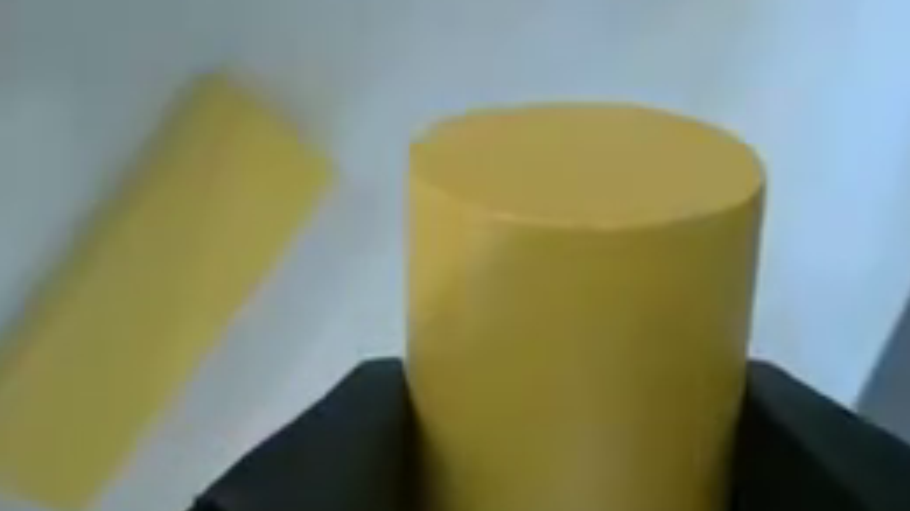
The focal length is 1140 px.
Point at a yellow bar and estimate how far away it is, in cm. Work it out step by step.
Pixel: (134, 334)
Endpoints: (67, 250), (204, 354)
Apparent size = √((204 − 67)² + (354 − 250)²) = 172 px
Physical size ≈ 3.1 cm
Distance = focal length × physical size / apparent size = 1140 × 3.1 / 172 = 20.5 cm
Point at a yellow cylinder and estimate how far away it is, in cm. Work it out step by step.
Pixel: (572, 425)
Endpoints: (421, 463), (729, 463)
Apparent size = 729 − 421 = 308 px
Physical size ≈ 2.6 cm
Distance = focal length × physical size / apparent size = 1140 × 2.6 / 308 = 9.6 cm
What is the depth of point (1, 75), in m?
0.178
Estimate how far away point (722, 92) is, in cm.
20.0
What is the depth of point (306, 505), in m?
0.074
